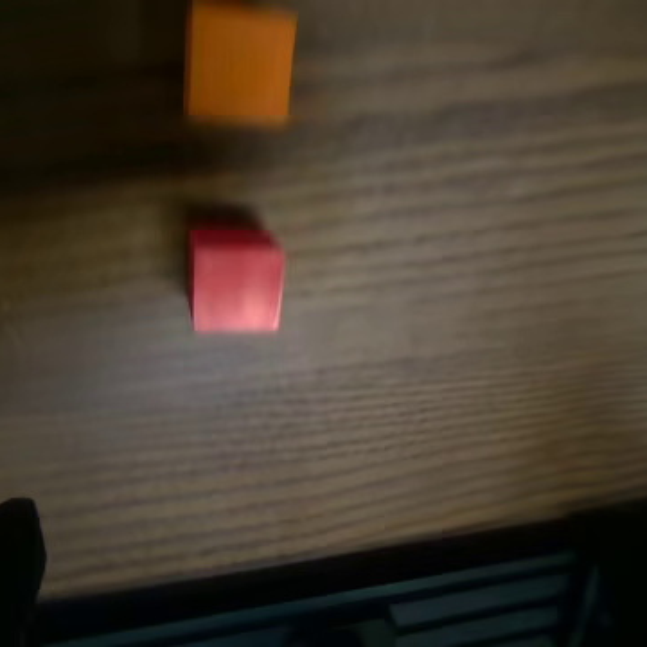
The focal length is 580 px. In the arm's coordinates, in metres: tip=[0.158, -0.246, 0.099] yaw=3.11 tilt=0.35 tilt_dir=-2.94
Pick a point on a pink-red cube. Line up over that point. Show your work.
Pink-red cube: at (234, 277)
Spot straight below the gripper: (222, 311)
Gap right in the picture ≈ 0.001 m
Gap up in the picture ≈ 0.020 m
Picture right, in the arm's axes = (cos(yaw), sin(yaw)) = (cos(3.11), sin(3.11)) = (-1.000, 0.032)
Picture up, in the arm's axes = (-sin(yaw), cos(yaw)) = (-0.032, -1.000)
Move = gap right × picture right + gap up × picture up = 0.001 × (-1.000, 0.032) + 0.020 × (-0.032, -1.000) = (-0.002, -0.020) m
New position = tip + move = (0.158, -0.246) + (-0.002, -0.020) = (0.156, -0.266) m
Length of the move = √((-0.002)² + (-0.020)²) = 0.02010 m
Lined up before the move (within 0.02 m)? 0.02010 ≥ 0.02, so no
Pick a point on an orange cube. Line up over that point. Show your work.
Orange cube: at (239, 60)
Spot straight below the gripper: (222, 311)
Gap right in the picture ≈ 0.007 m
Gap up in the picture ≈ 0.077 m
Picture right, in the arm's axes = (cos(yaw), sin(yaw)) = (cos(3.11), sin(3.11)) = (-1.000, 0.032)
Picture up, in the arm's axes = (-sin(yaw), cos(yaw)) = (-0.032, -1.000)
Move = gap right × picture right + gap up × picture up = 0.007 × (-1.000, 0.032) + 0.077 × (-0.032, -1.000) = (-0.009, -0.077) m
New position = tip + move = (0.158, -0.246) + (-0.009, -0.077) = (0.149, -0.323) m
Length of the move = √((-0.009)² + (-0.077)²) = 0.078 m
Lined up before the move (within 0.02 m)? 0.078 ≥ 0.02, so no
